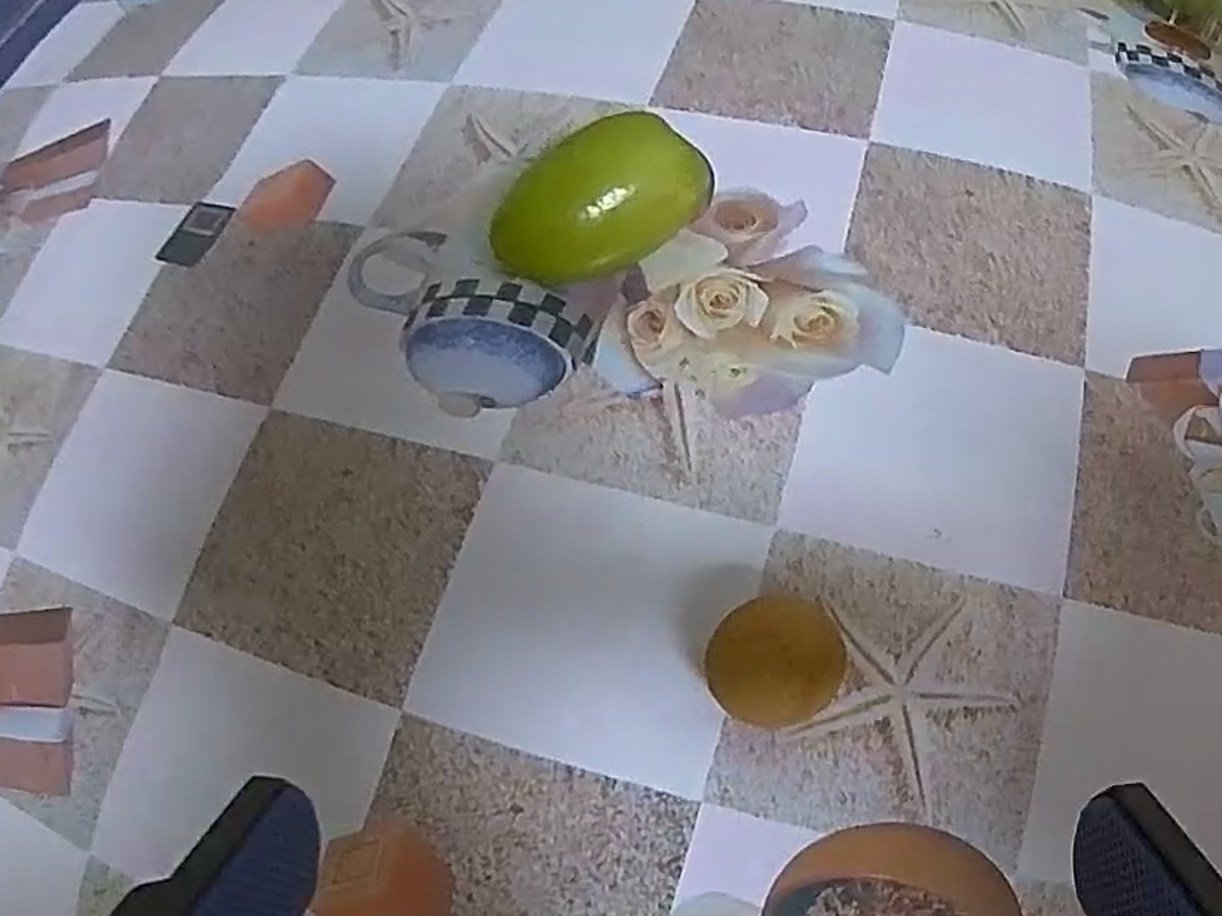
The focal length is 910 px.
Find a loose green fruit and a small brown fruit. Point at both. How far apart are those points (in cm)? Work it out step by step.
Loose green fruit: at (600, 196), depth ≈ 20.4 cm
Small brown fruit: at (774, 661), depth ≈ 16.8 cm
Gap across the image ≈ 10.8 cm
Depth gap = 20.4 - 16.8 = 3.6 cm
Total distance = √(gap across the image² + depth gap²) = √(10.8² + 3.6²) = 11.4 cm
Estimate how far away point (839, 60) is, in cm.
25.9
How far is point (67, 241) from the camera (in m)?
0.252
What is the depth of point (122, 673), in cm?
19.1
